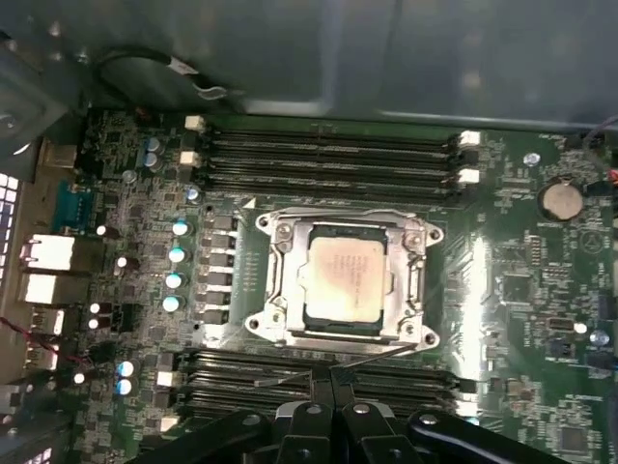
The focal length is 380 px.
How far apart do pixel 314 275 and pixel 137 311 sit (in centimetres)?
10.2

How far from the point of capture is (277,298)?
208mm

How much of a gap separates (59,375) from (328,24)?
21.9 cm

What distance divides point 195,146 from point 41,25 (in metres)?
0.081

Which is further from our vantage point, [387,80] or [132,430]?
[132,430]

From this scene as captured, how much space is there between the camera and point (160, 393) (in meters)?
0.191

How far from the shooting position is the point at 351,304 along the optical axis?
20.2 centimetres

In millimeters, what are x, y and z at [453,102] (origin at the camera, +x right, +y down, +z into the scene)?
(76, -70, 198)

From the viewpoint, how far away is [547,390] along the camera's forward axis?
0.199 metres

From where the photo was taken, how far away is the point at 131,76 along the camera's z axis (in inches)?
7.63

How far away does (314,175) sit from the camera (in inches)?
8.55

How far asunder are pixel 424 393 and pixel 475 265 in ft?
0.243

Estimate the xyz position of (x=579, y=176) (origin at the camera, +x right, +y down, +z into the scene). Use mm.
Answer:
(153, -34, 212)

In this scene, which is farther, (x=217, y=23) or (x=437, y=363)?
(x=437, y=363)

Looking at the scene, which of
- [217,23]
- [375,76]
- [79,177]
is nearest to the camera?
[217,23]

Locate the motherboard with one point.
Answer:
(520, 290)

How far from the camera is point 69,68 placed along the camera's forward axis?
0.176 m

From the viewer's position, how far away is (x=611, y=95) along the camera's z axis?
0.583ft
